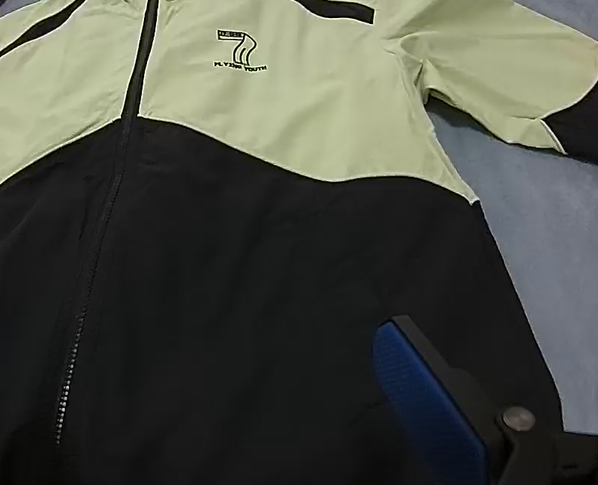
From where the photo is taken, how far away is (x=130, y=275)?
280 mm

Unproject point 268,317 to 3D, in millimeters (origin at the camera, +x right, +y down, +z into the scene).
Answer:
(-17, 44, 270)

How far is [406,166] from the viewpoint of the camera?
0.315 meters

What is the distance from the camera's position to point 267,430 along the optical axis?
23.4 centimetres

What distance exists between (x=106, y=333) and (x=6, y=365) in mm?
70

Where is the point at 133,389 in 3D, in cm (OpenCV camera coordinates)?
(-8.9, 8.6, 23.9)

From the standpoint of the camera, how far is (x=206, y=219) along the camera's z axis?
30.6cm

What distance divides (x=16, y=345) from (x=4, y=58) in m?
0.366

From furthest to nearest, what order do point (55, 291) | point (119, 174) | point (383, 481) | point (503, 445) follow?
1. point (119, 174)
2. point (55, 291)
3. point (383, 481)
4. point (503, 445)

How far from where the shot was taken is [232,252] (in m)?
0.293

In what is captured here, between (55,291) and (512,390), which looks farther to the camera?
(55,291)

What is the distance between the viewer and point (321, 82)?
15.14 inches

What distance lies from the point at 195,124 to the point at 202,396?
0.217 meters

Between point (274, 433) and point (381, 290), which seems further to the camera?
point (381, 290)

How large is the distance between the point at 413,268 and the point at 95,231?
214mm

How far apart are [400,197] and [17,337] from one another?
0.872ft

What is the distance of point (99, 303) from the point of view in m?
0.266

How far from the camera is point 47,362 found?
0.239m

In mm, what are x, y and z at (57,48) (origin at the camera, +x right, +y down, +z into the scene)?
(-261, -215, 422)

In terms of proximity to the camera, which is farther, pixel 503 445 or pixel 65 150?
pixel 65 150

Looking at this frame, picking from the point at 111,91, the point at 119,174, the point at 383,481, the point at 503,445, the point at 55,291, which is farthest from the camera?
the point at 111,91

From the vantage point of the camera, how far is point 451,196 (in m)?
0.300
